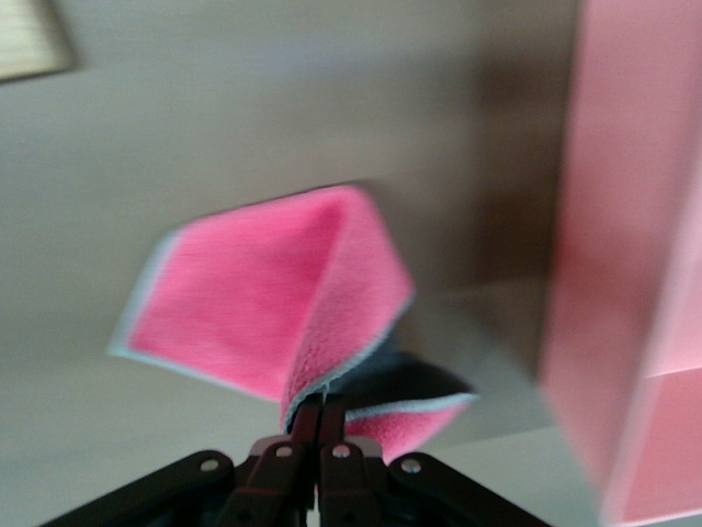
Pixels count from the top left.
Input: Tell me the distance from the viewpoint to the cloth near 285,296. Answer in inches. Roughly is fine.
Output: 10 inches.
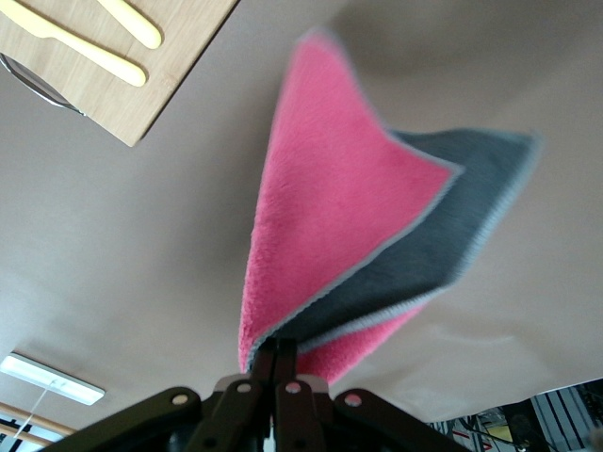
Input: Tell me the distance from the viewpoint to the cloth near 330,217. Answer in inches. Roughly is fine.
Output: 8 inches.
